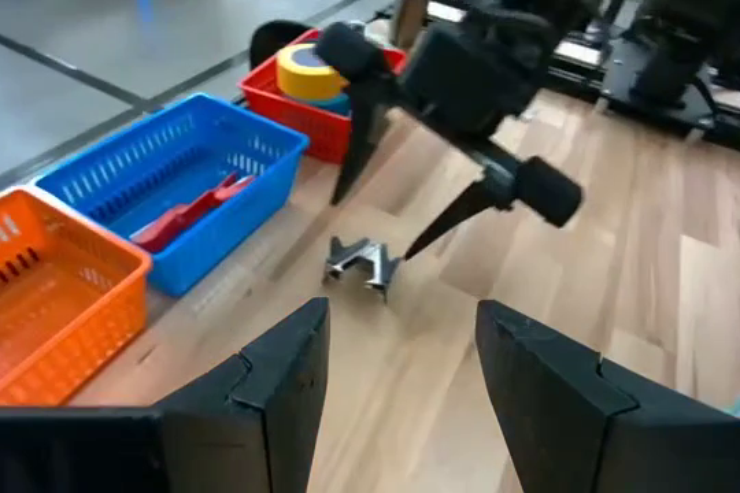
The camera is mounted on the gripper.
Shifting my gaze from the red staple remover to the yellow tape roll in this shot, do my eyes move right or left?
Right

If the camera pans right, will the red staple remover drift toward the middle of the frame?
No

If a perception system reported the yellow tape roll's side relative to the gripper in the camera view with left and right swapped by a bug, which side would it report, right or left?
Right

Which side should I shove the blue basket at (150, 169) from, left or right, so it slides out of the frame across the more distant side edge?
Left

